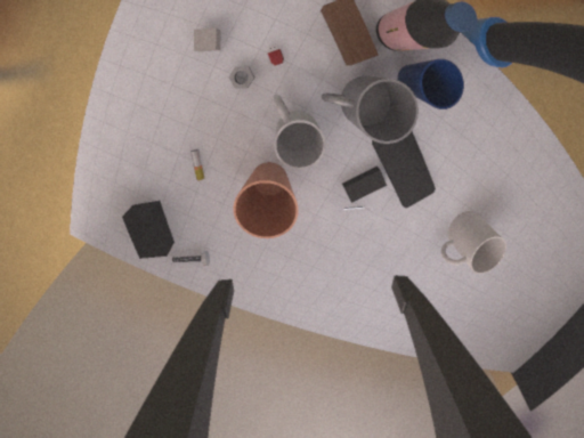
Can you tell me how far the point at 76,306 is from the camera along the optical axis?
20.11 inches

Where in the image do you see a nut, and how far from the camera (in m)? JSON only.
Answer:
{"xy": [234, 76], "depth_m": 0.388}

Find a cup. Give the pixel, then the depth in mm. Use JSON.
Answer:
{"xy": [266, 203], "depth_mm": 471}

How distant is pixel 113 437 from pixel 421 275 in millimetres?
685

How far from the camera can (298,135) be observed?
0.45 metres

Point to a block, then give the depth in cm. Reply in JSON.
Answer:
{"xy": [364, 184], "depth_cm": 47.0}

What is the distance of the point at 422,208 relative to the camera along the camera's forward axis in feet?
1.69

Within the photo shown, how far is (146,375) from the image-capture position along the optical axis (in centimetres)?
48.3

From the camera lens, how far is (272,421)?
528mm

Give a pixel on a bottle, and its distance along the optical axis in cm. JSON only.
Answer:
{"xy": [424, 24], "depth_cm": 24.1}

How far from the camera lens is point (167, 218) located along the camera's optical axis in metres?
0.51

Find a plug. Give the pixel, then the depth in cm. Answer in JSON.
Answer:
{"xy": [275, 55], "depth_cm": 38.0}

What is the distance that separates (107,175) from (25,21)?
1580mm

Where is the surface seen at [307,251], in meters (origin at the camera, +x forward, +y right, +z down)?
(0.555, 0.029, 0.061)

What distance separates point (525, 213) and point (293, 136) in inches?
21.42

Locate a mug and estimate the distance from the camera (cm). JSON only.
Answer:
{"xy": [297, 138], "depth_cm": 44.8}

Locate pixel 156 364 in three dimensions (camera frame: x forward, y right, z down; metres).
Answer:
(0.516, -0.277, 0.298)

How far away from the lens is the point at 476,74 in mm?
394

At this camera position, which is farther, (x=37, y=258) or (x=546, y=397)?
(x=37, y=258)

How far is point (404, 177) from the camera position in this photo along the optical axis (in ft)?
1.57

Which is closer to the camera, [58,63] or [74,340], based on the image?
[74,340]

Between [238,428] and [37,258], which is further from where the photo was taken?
[37,258]

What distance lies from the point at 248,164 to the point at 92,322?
46.8 cm
